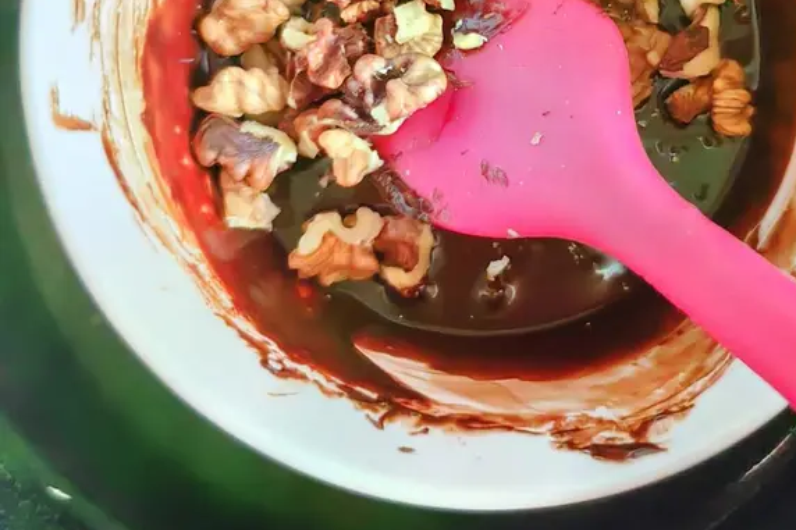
**Checking: how far is the walnut half near column 244, row 149 from my camera right now, in cm?**
27 centimetres

**How far away does the spatula head near column 523, row 120 sit from the point where this was shot, in cm?**
25 centimetres

**Checking: how far is pixel column 761, row 66 from my camera right now, in cm?**
29 centimetres

**depth from camera for pixel column 618, row 312
[cm]**
28 centimetres

**Is pixel column 539, row 103 more than 40 centimetres from where the picture was taken? Write 1 for yes and 0 for no.**
0

**What's the range from the camera to pixel column 60, row 10, in cm?**
25 centimetres

**Based on this photo, what's the distance between the spatula head near column 523, row 120 and the walnut half near column 244, row 149, in cm?**
7 centimetres

